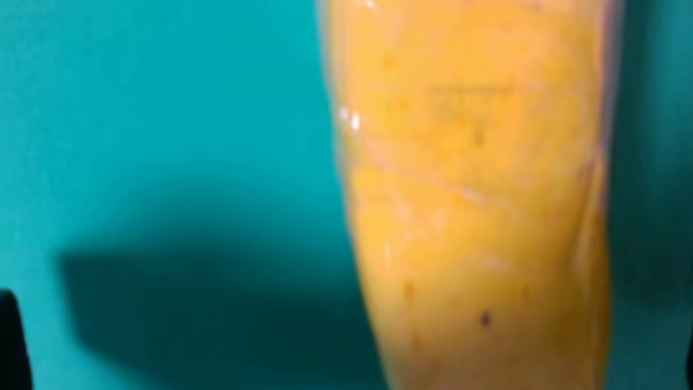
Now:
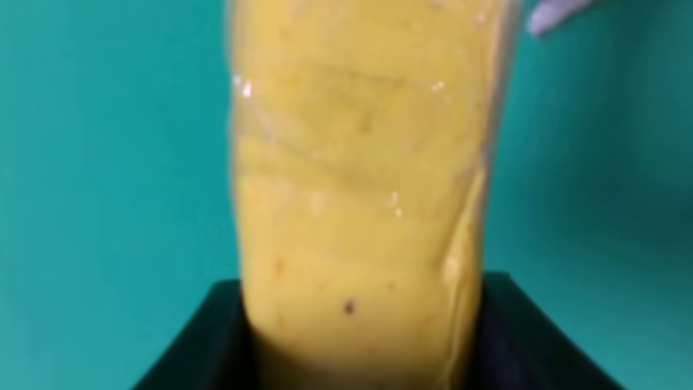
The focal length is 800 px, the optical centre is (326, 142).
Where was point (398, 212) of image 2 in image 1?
moved
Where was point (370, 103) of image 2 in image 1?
moved
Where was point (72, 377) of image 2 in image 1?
out of view
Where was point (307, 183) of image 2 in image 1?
moved
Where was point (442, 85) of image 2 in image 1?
moved
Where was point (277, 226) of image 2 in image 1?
moved
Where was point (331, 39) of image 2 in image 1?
moved
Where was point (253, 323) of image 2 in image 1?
moved
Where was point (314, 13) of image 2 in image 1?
moved
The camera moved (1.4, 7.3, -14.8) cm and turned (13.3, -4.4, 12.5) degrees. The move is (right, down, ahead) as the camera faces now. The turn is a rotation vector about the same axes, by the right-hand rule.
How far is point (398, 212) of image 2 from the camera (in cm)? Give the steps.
In image 1: it moved, so can't triangulate
Depth ~ 10.3 cm
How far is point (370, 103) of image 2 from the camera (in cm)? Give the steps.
In image 1: it moved, so can't triangulate
Depth ~ 10.0 cm
